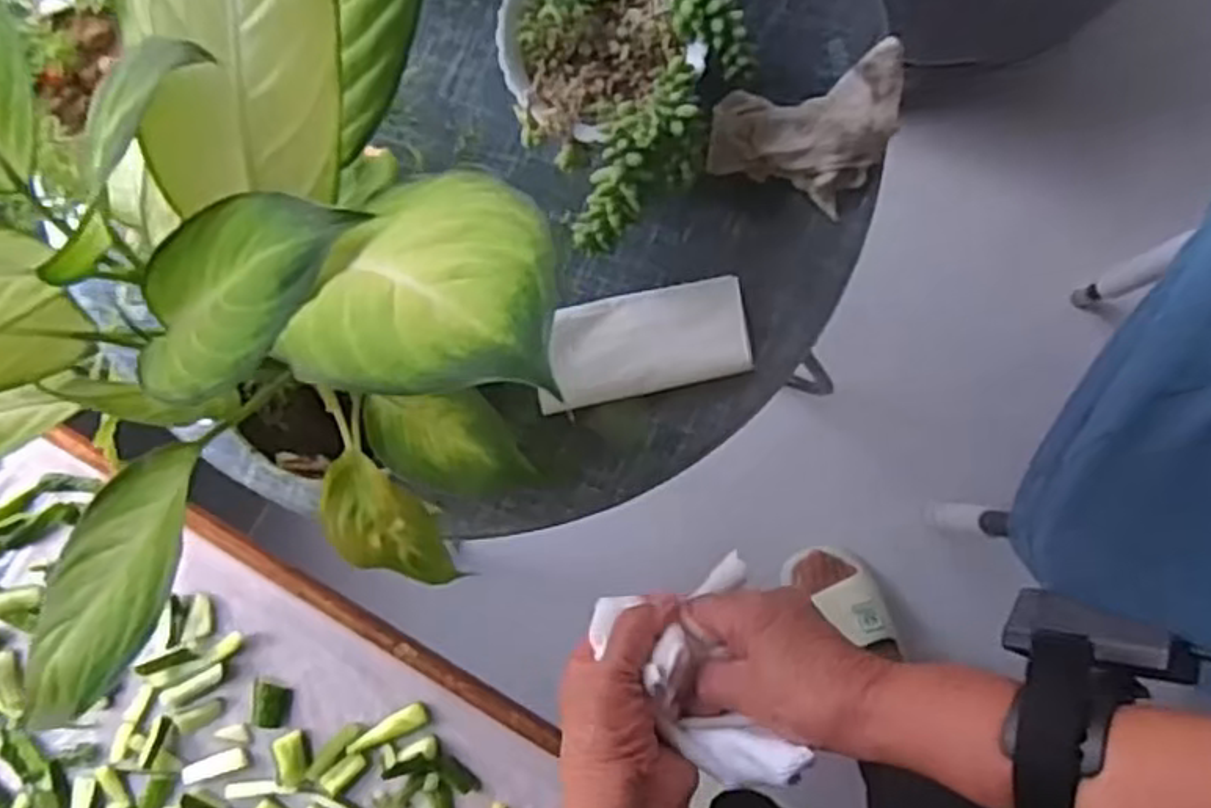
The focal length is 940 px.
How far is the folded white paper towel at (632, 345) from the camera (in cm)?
61.4
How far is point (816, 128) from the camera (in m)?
0.59
